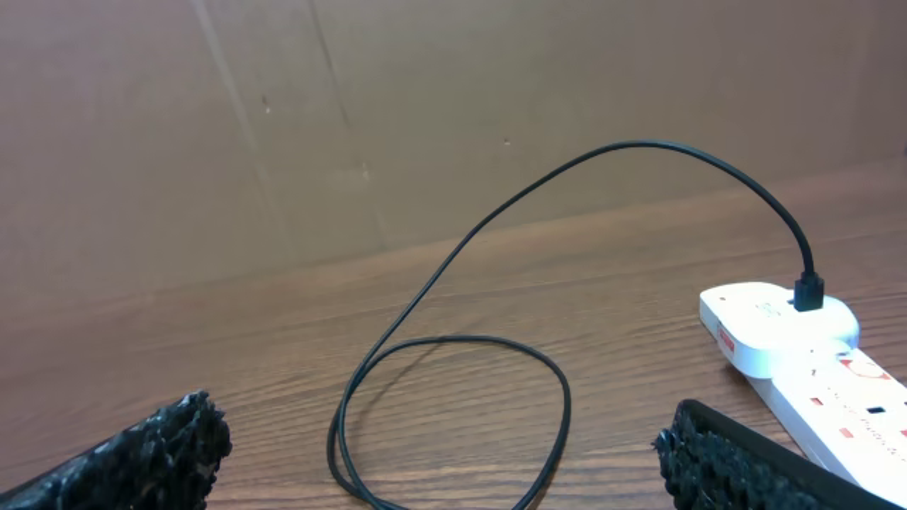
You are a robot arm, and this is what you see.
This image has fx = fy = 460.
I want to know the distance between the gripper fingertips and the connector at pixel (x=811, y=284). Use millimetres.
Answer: About 273 mm.
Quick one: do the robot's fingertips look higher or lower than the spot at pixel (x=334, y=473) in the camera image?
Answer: Higher.
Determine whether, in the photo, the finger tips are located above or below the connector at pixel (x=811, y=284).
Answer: Below.
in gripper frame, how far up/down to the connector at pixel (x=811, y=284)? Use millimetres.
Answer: 56 mm down.
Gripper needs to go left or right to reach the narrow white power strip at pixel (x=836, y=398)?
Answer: Right.
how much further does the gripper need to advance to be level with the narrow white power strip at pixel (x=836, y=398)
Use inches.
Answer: About 5.1 in.
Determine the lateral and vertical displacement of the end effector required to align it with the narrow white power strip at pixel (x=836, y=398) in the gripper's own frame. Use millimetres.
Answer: 217 mm right and 110 mm down.
